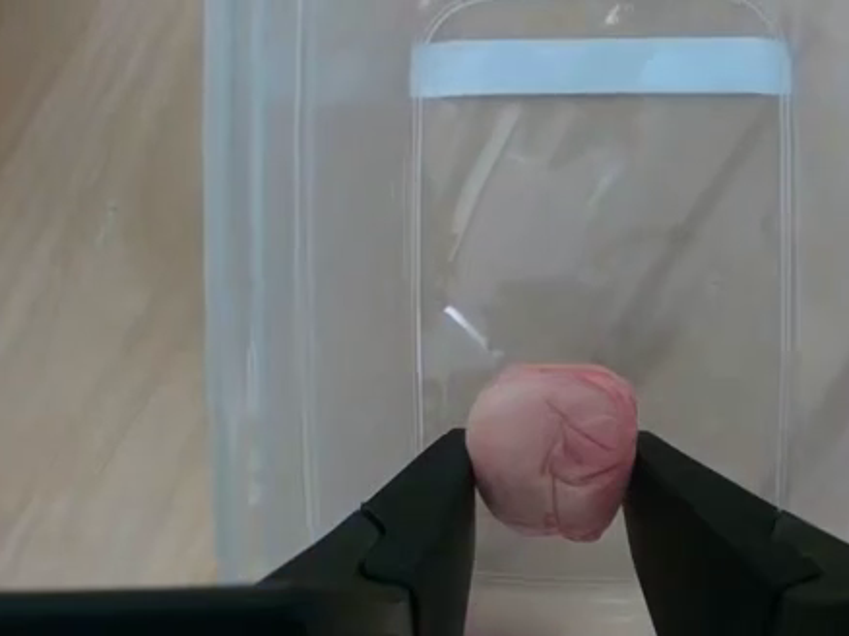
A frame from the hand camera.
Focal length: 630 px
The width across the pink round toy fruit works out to 25 mm.
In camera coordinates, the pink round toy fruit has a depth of 92 mm.
